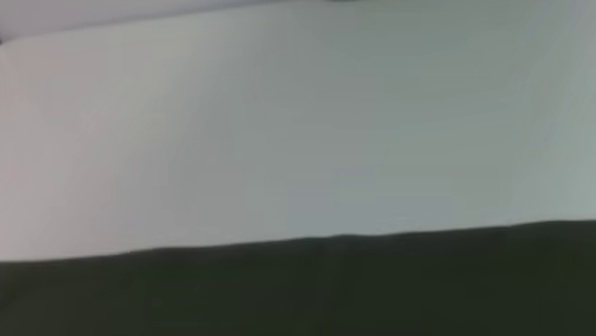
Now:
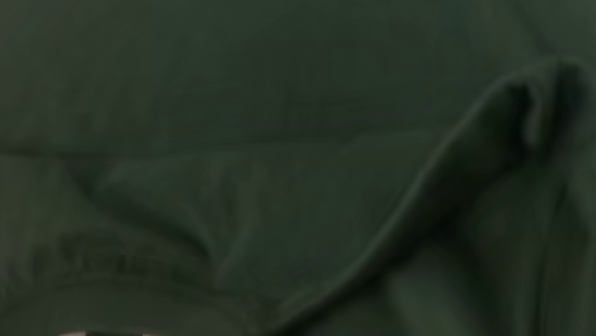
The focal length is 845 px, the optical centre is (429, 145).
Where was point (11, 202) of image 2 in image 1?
out of view
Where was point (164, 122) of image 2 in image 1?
out of view
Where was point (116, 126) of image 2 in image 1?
out of view
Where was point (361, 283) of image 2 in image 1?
out of view
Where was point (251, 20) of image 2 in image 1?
out of view
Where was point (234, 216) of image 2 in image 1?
out of view
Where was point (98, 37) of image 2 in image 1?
out of view
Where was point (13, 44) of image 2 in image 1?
out of view
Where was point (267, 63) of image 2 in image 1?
out of view
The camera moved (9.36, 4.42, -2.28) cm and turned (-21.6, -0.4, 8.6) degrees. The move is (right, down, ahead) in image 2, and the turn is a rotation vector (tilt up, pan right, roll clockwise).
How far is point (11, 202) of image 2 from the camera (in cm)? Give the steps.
Same point in image 1: out of view, so can't triangulate
Estimated depth ≈ 42.3 cm
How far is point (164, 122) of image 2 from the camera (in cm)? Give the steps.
Same point in image 1: out of view, so can't triangulate
Estimated depth ≈ 41.8 cm
